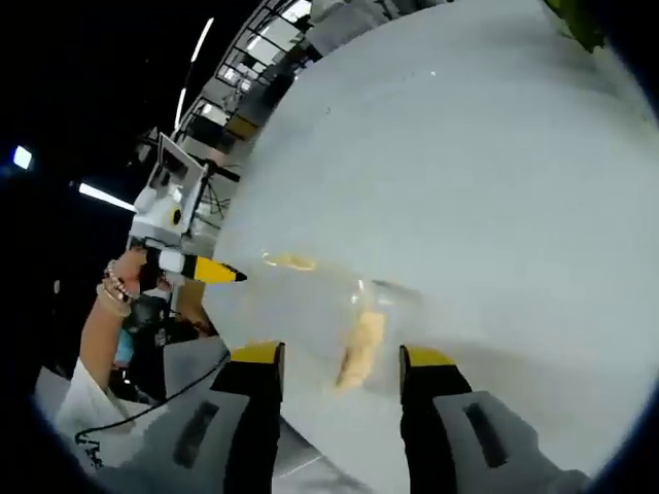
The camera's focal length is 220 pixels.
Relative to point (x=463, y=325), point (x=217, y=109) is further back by four hundred centimetres.
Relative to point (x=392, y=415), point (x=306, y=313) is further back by twelve centimetres.
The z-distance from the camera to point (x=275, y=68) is three hundred seventy-two centimetres.
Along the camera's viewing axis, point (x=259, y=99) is four hundred twenty-eight centimetres out.
